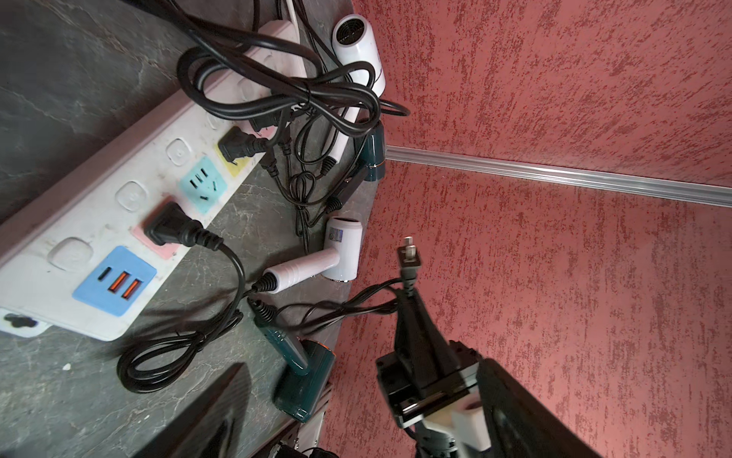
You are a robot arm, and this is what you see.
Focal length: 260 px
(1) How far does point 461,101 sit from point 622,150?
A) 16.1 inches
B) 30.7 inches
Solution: A
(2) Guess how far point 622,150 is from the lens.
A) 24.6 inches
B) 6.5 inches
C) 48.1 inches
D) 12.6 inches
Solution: A
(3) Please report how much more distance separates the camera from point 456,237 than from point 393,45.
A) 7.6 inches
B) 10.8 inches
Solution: B
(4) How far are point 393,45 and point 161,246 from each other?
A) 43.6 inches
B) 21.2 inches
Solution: B
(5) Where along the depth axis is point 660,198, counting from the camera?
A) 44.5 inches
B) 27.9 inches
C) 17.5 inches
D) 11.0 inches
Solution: B
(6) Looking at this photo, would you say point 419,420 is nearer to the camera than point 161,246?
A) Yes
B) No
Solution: B
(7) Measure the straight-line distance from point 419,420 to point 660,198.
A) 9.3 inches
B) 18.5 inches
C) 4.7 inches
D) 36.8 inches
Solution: D
